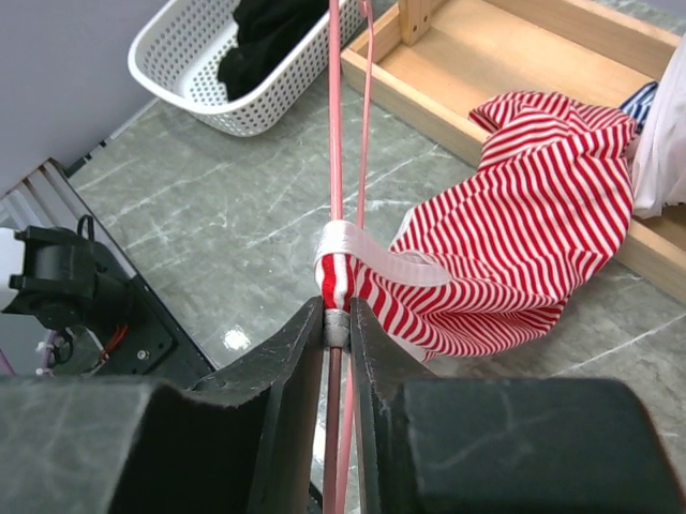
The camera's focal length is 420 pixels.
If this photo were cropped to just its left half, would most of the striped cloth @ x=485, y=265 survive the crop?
no
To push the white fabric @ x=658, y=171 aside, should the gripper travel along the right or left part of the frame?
right
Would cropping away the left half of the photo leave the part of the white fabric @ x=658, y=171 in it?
yes
